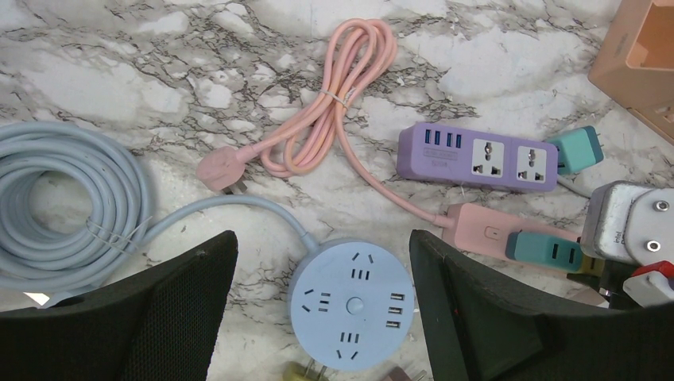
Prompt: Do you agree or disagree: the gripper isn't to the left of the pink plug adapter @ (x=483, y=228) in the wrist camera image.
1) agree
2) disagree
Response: 2

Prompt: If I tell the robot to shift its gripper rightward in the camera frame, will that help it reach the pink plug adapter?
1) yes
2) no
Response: 1

